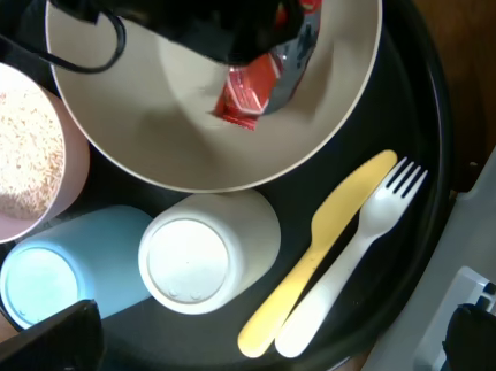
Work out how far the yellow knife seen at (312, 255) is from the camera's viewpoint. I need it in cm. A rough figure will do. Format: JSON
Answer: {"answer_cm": 26}
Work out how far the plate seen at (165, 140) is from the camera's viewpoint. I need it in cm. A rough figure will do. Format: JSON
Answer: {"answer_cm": 26}
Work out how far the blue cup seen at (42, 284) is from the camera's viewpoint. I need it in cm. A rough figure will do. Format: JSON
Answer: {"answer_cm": 20}
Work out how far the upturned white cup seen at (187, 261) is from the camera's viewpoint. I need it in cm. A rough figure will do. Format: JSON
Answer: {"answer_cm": 19}
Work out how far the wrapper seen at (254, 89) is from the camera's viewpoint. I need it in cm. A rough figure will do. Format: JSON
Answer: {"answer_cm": 21}
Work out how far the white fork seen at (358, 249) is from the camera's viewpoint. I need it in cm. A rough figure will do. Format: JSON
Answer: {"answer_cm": 25}
